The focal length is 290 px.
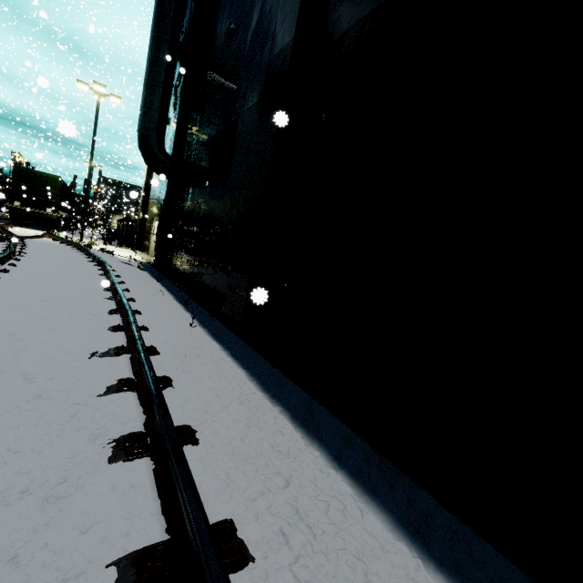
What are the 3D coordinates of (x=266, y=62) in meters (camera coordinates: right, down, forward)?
(-0.58, -5.28, 6.72)

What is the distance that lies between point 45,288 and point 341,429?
5.82 meters

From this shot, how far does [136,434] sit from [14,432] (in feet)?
2.44

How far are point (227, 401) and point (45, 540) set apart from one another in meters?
1.56

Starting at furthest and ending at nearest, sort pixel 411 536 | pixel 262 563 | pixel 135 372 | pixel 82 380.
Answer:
pixel 135 372 > pixel 82 380 > pixel 411 536 > pixel 262 563

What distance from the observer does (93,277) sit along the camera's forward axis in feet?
23.7

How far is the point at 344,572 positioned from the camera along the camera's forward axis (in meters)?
1.40

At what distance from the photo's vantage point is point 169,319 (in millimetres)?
5059

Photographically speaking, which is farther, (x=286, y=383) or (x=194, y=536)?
(x=286, y=383)

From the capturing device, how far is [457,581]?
1.55 metres

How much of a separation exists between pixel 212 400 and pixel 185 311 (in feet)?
13.0

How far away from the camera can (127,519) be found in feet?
4.62

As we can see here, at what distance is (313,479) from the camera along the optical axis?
2023 mm

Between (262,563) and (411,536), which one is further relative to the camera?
(411,536)

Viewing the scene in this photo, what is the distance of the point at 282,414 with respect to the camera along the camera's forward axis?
113 inches

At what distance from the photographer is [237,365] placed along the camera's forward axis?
12.6 ft

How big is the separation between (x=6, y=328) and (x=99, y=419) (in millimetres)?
2349

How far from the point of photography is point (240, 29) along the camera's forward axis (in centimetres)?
854

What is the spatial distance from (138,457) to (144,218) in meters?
23.0

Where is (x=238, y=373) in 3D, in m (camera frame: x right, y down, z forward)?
(-0.65, 1.00, 3.54)

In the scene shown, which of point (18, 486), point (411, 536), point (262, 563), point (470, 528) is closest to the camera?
point (262, 563)

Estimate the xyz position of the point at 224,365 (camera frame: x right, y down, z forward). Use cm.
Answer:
(-84, 93, 365)
